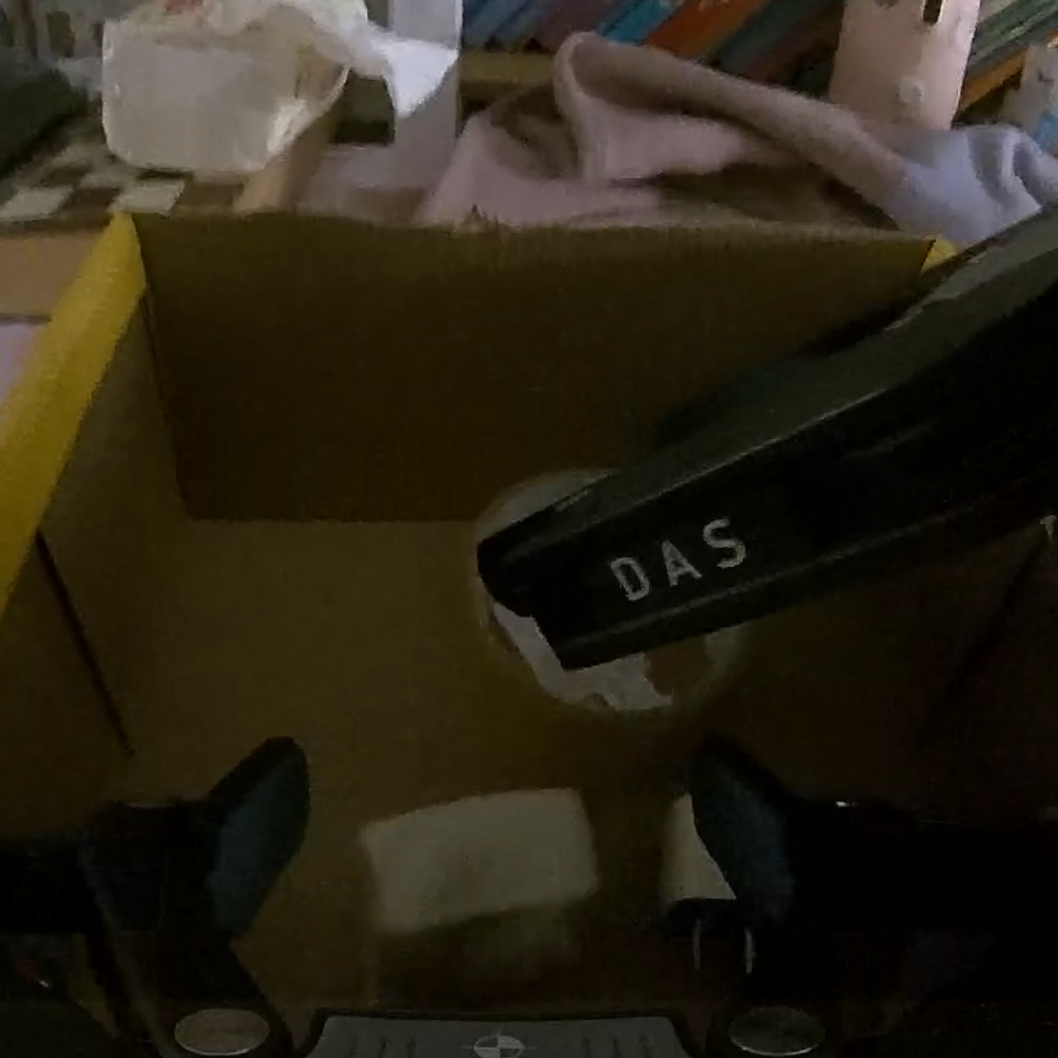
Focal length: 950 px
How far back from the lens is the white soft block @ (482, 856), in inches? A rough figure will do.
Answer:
9 in
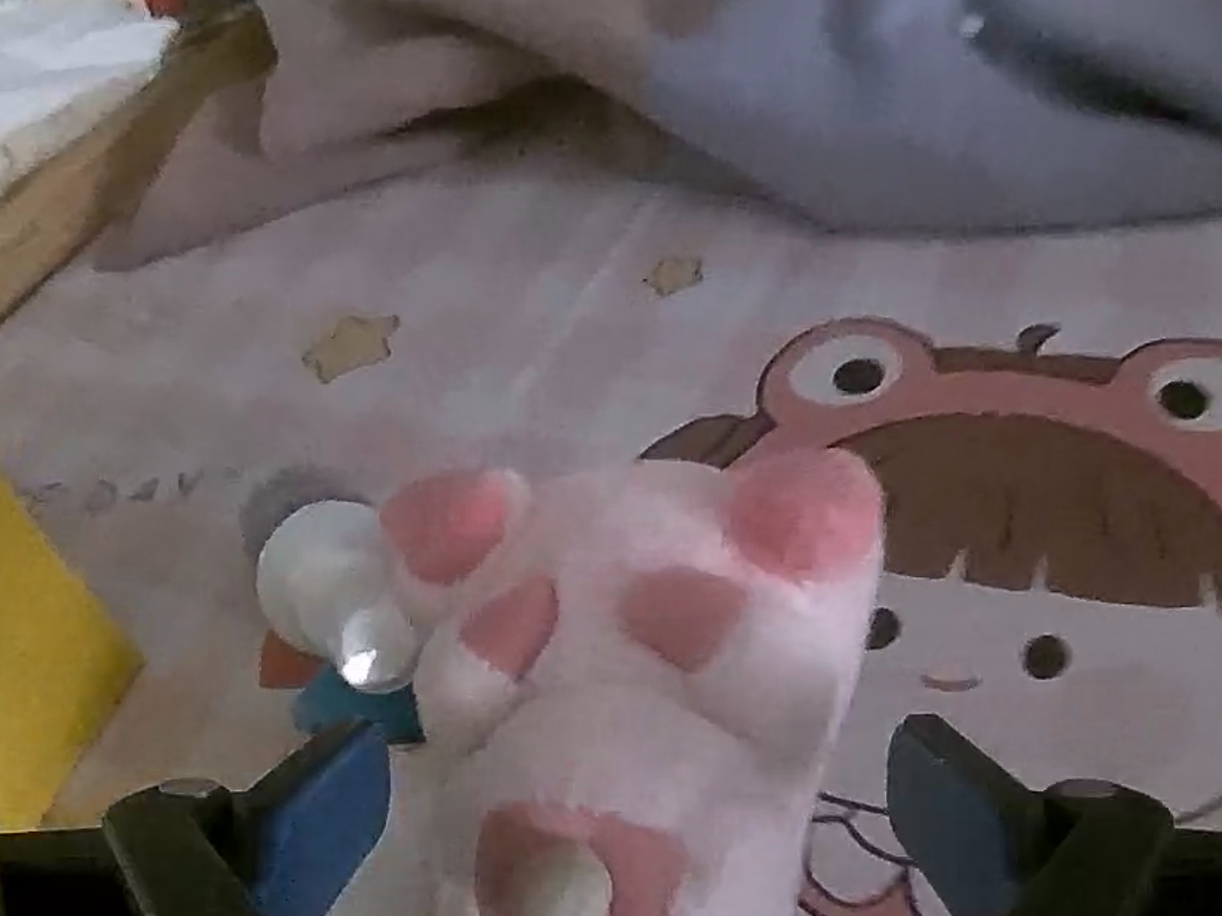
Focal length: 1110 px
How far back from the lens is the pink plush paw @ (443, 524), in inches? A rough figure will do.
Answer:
7 in
